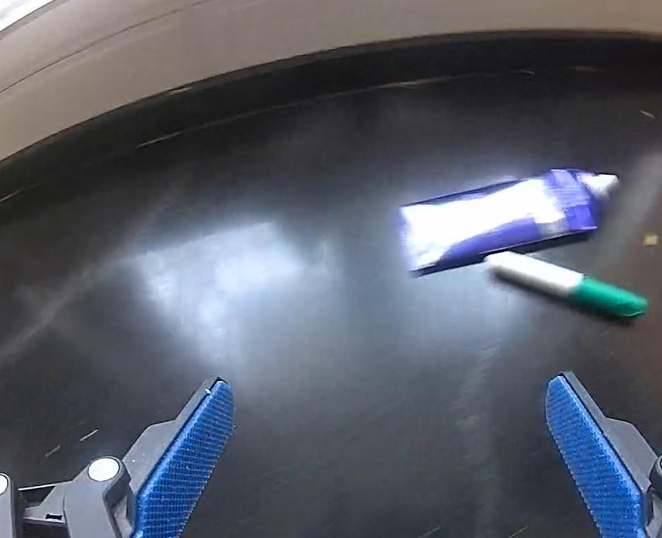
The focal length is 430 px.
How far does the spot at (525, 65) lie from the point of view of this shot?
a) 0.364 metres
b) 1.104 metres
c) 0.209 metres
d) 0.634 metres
a
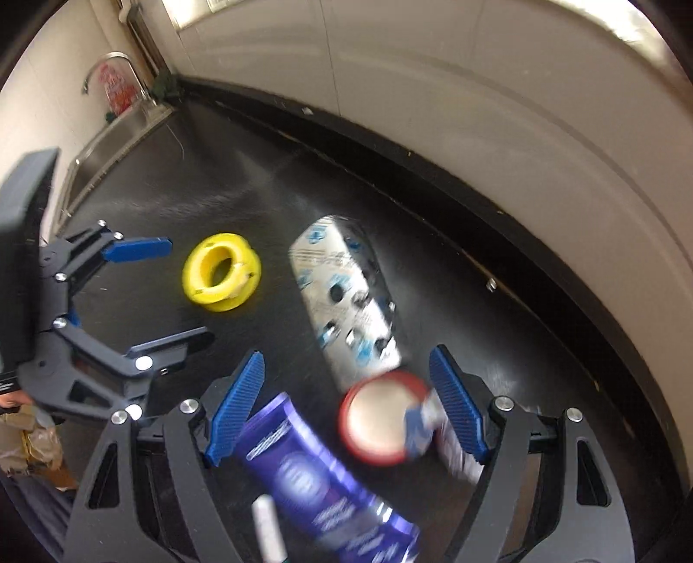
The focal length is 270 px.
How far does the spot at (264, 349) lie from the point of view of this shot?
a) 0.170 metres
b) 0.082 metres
a
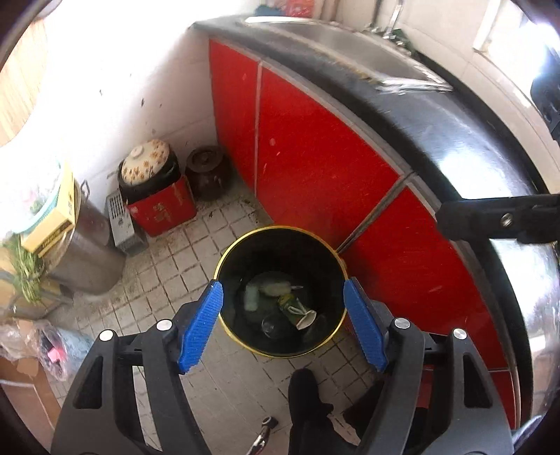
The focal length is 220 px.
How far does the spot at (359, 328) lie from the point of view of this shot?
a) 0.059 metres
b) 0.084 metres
b
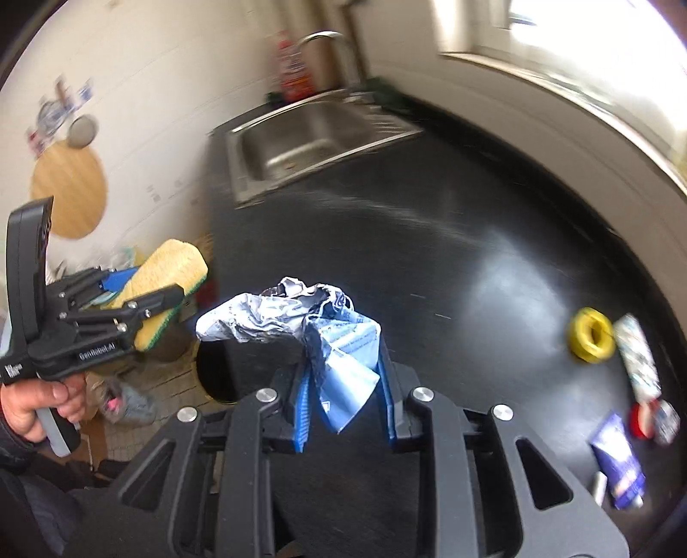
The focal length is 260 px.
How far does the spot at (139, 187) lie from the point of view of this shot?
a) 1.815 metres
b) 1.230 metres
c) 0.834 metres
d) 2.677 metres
c
